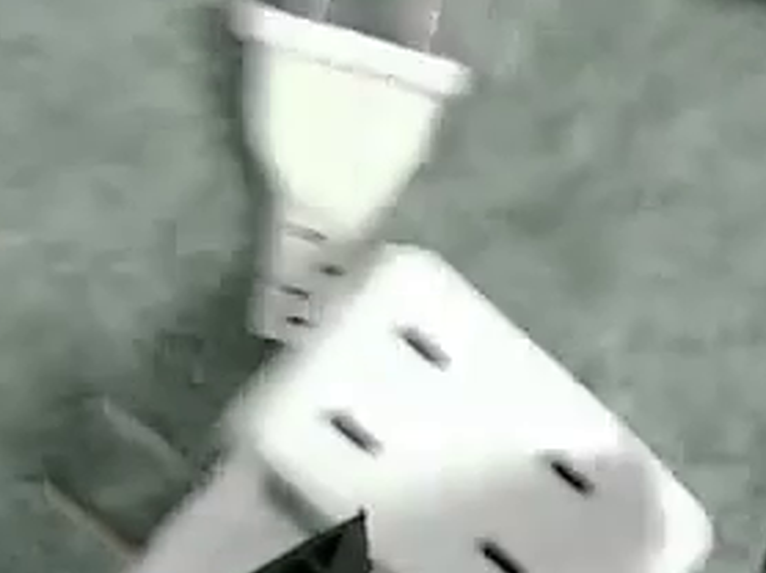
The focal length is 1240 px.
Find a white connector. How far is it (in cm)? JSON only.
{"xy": [345, 100], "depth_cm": 14.0}
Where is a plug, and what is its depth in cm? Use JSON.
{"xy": [524, 513], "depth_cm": 14.0}
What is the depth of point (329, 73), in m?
0.14
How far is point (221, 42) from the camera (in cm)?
14.8
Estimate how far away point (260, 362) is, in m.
0.16
